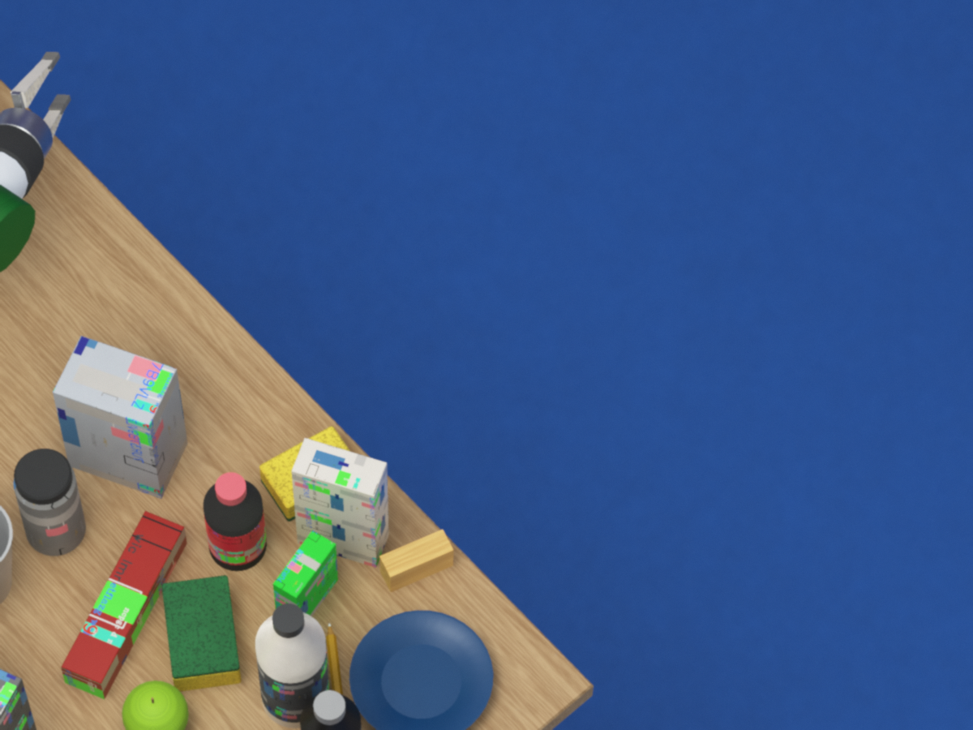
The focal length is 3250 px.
- sensor-to-spot at (426, 616) distance: 3.24 m
- farther from camera (the spot at (759, 351) vs the box at pixel (341, 500)): the spot at (759, 351)
- the plate at pixel (421, 673) range from camera: 3.22 m
- the spot at (75, 517) depth (from camera): 3.23 m
- farther one between the sponge at pixel (201, 633) and the spot at (797, 79): the spot at (797, 79)
- the pencil at pixel (333, 661) z-depth: 3.22 m
